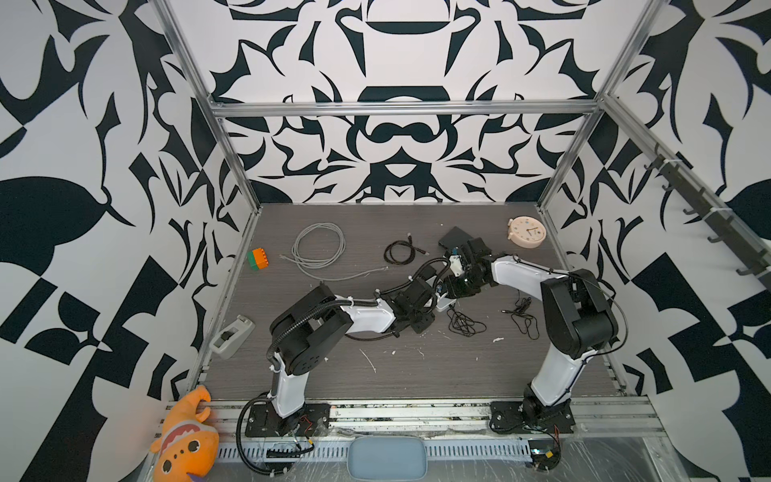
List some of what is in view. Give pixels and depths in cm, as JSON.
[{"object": "orange green toy block", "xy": [257, 258], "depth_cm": 105.5}, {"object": "grey coiled ethernet cable", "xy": [305, 264], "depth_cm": 104.9}]
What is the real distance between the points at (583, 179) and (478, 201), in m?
0.38
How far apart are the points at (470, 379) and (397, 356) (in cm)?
20.3
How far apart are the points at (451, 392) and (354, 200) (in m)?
0.80
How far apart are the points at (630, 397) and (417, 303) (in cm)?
66.9
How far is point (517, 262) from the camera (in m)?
0.66
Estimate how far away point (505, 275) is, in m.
0.67
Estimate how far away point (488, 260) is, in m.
0.72
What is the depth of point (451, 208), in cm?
127.4
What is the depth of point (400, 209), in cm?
126.5
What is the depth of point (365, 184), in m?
1.22
